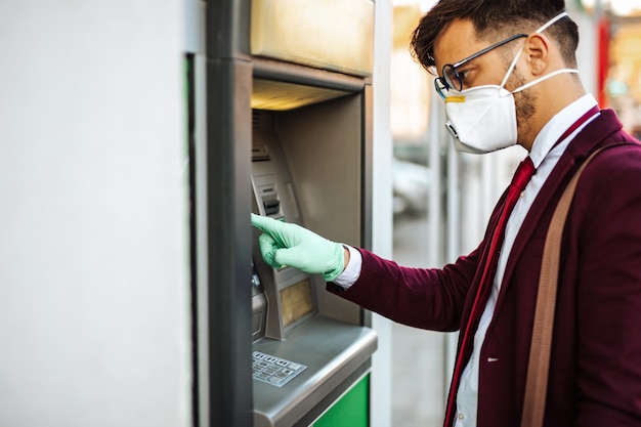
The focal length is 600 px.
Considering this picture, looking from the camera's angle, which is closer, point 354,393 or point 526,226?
point 526,226

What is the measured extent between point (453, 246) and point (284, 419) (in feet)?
12.3

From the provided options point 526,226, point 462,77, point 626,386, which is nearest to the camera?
point 626,386

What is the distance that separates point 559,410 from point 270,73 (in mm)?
936

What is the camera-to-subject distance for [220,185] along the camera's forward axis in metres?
1.18

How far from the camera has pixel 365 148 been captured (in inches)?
69.1

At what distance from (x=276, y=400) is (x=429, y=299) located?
1.93 ft

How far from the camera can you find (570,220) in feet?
4.03

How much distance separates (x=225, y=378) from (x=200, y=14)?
2.35 feet

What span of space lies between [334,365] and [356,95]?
757 mm

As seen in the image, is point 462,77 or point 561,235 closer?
point 561,235

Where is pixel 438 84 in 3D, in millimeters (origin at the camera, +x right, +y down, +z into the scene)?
(329, -359, 1666)

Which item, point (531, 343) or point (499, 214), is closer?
point (531, 343)

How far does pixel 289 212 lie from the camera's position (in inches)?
72.5

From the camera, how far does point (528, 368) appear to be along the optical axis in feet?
4.20

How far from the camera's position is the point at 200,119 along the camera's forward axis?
1.15 m

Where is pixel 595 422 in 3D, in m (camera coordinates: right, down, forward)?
(0.52, 0.40, 1.13)

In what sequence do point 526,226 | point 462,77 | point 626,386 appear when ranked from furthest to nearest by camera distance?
point 462,77
point 526,226
point 626,386

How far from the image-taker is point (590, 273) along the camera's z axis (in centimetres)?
116

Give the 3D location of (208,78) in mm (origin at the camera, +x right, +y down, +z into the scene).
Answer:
(-214, -258, 1145)

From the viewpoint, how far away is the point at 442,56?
1.59m

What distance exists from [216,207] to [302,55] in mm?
407

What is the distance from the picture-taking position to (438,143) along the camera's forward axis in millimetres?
4277
